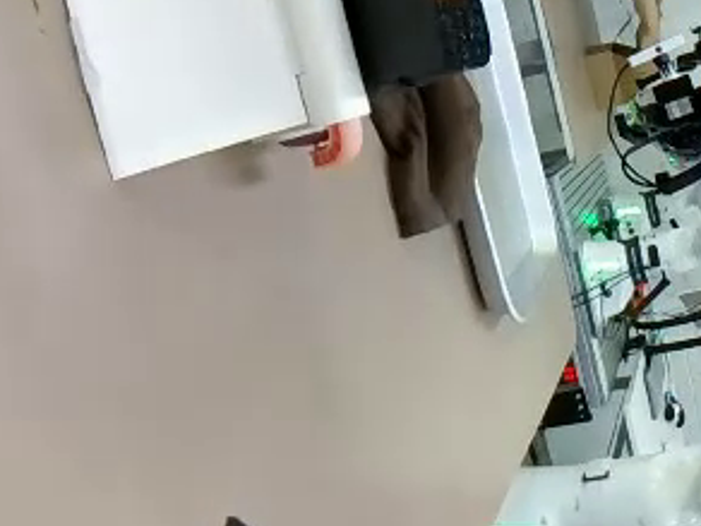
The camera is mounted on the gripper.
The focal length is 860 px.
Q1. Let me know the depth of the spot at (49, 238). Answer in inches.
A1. 12.3 inches

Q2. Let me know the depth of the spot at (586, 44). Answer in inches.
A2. 102.5 inches

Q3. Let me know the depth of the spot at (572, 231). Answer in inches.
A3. 91.1 inches

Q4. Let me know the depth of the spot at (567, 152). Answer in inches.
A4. 85.7 inches

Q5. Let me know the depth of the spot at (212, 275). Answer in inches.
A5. 16.0 inches

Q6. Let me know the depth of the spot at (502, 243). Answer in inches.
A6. 35.1 inches

